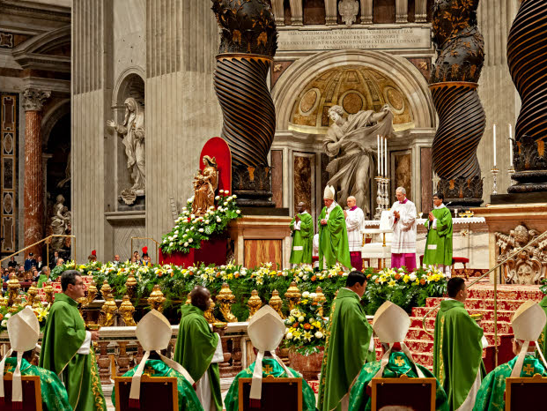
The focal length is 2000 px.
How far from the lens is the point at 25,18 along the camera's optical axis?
2259 inches

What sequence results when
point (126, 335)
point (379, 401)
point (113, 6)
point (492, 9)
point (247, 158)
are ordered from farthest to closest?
point (113, 6)
point (492, 9)
point (247, 158)
point (126, 335)
point (379, 401)

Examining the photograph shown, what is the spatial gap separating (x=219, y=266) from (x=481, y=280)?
349cm

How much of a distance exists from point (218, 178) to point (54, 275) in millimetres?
6440

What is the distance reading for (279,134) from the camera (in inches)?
1780

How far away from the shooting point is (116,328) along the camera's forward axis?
65.6ft

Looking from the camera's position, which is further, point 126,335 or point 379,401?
point 126,335

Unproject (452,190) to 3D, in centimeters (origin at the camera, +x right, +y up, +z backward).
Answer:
(308, 25, -3448)

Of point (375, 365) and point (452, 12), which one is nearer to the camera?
point (375, 365)

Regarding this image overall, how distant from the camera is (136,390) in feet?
41.1

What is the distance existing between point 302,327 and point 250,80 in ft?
28.9

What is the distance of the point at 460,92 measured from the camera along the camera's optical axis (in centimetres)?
3401

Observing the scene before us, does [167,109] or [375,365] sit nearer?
[375,365]

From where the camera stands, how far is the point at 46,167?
5951 cm

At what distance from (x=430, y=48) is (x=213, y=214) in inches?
700

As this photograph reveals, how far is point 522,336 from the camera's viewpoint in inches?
494

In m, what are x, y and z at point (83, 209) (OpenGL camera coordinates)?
(-4.86, -0.10, -51.19)

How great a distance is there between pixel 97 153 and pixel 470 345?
119 ft

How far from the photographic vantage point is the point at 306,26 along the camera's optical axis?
45.8 m

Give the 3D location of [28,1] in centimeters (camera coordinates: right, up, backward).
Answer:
(-692, 576, -5667)

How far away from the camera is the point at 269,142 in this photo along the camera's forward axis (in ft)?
93.1

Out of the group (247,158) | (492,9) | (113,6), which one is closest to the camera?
(247,158)

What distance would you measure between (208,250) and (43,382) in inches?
591
